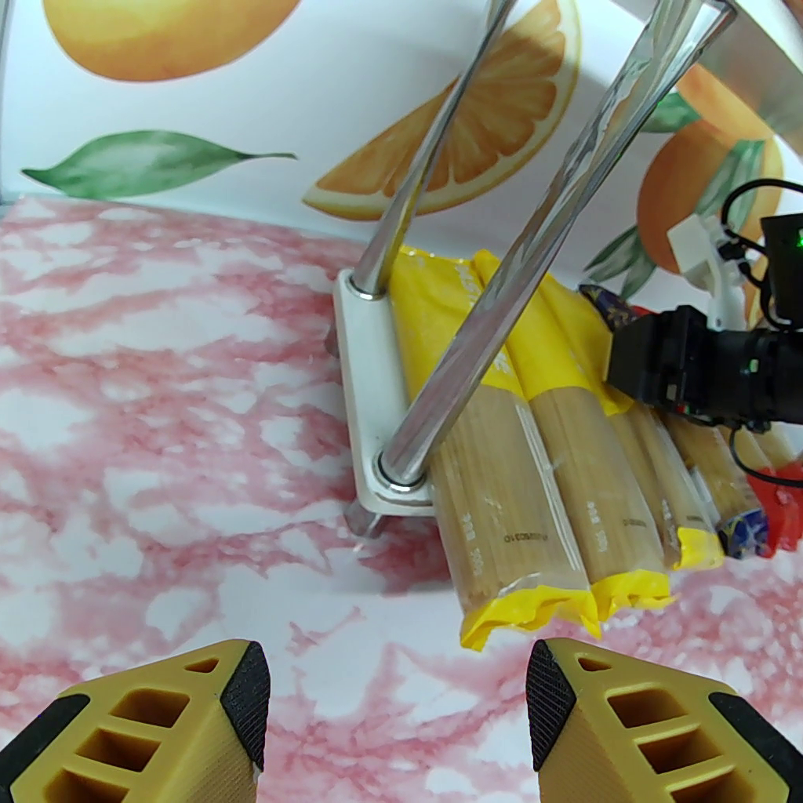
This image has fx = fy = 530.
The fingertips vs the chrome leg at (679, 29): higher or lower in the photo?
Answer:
lower
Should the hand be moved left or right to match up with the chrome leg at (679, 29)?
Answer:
right
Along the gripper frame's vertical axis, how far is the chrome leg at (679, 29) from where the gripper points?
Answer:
up by 13.2 centimetres
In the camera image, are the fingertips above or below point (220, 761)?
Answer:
above
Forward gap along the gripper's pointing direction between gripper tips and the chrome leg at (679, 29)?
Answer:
7.5 centimetres
